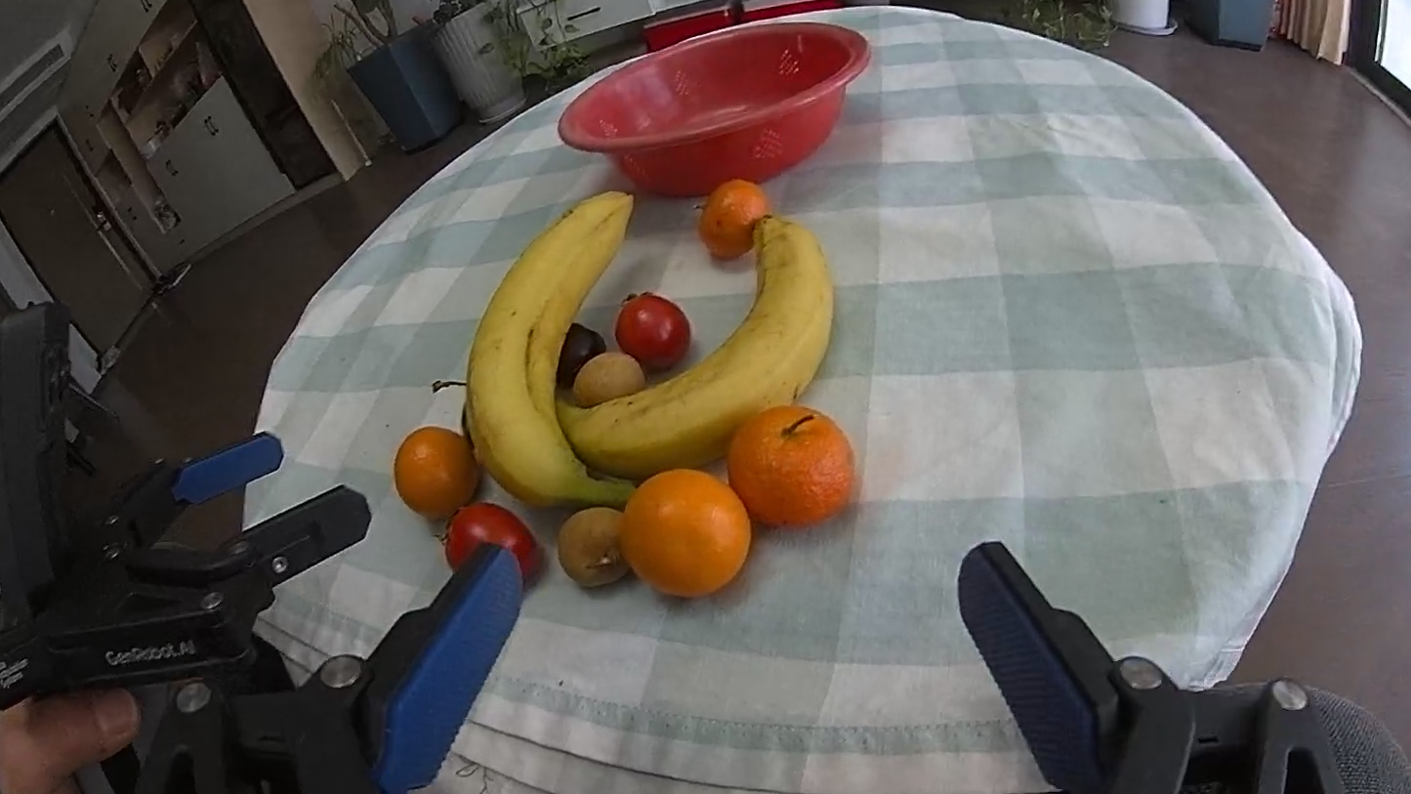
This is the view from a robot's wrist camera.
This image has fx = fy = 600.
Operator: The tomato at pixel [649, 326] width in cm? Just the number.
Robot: 3
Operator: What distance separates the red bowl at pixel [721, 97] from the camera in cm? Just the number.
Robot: 40
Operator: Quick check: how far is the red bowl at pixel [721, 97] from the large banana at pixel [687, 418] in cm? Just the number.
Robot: 30
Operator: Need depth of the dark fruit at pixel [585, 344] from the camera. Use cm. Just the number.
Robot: 25
